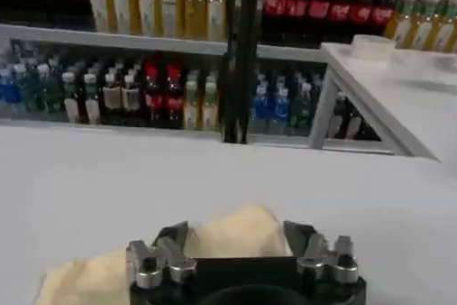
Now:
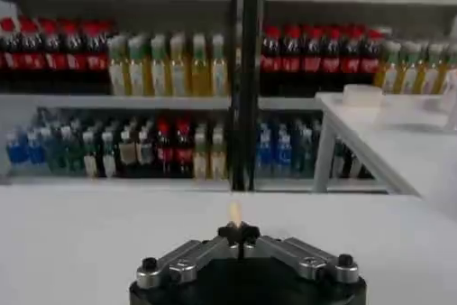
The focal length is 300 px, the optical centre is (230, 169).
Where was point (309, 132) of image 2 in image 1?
[309, 86]
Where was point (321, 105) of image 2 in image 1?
[326, 56]
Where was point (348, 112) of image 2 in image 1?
[356, 65]
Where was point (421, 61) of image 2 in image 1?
[437, 14]
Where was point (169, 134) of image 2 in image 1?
[159, 79]
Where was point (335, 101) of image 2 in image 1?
[343, 52]
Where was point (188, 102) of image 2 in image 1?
[181, 44]
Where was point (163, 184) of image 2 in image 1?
[151, 134]
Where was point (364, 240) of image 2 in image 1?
[377, 207]
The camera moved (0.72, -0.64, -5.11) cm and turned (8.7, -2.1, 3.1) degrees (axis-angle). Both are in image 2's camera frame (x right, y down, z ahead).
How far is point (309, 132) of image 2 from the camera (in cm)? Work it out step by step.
In image 1: (309, 86)
Lens distortion: small
Without the rotation = (309, 86) rotated by (-8.7, 2.1, -3.1) degrees = (315, 129)
Parallax in x = 315 - 309 = 6 px, too small to triangulate
Depth by eye ≈ 116.3 cm
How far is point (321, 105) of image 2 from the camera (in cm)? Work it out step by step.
In image 1: (326, 56)
Lens distortion: small
Without the rotation = (326, 56) rotated by (-8.7, 2.1, -3.1) degrees = (329, 99)
Parallax in x = 329 - 321 = 8 px, too small to triangulate
Depth by eye ≈ 85.0 cm
